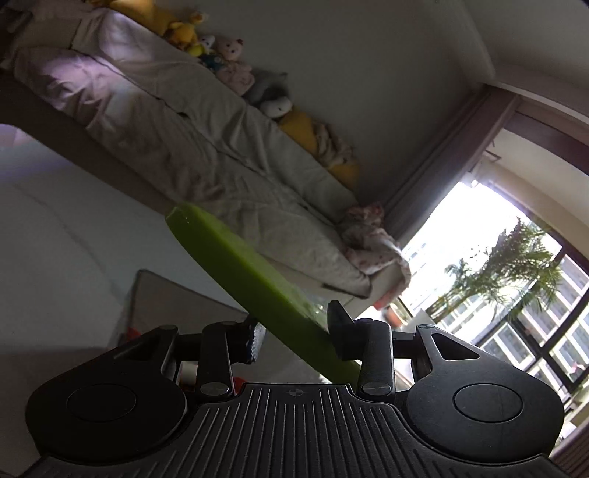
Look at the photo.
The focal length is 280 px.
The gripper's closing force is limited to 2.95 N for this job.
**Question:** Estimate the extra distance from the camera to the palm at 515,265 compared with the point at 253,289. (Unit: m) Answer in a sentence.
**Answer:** Subtracting the depth of the point at 253,289 from that of the palm at 515,265 gives 1.97 meters.

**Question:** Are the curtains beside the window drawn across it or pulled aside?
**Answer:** Pulled aside

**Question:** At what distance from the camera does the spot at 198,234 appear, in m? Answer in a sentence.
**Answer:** The camera sees the spot at 198,234 at a depth of 0.11 meters.

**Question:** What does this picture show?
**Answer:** A black two-fingered gripper holds a long green object in a dim bedroom, with a bed, soft toys and a bright window behind it.

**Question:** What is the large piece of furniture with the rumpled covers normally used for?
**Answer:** It is used for sleeping or resting on.

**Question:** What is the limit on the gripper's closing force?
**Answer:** The closing force is limited to 2.95 N.

